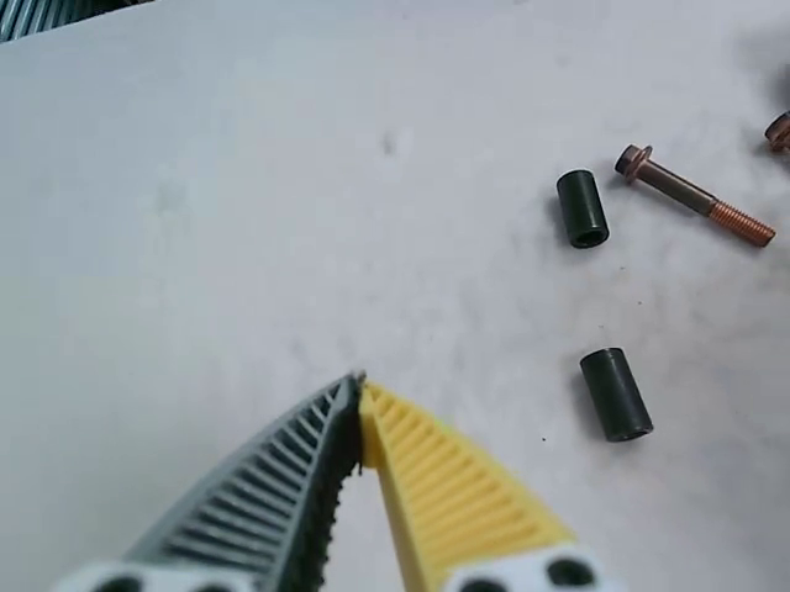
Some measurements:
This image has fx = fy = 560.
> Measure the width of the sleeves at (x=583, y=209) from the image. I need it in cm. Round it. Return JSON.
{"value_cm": 2}
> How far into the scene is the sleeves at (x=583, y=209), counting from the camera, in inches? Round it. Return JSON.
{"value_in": 10}
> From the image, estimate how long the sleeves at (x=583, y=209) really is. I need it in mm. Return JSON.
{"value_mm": 38}
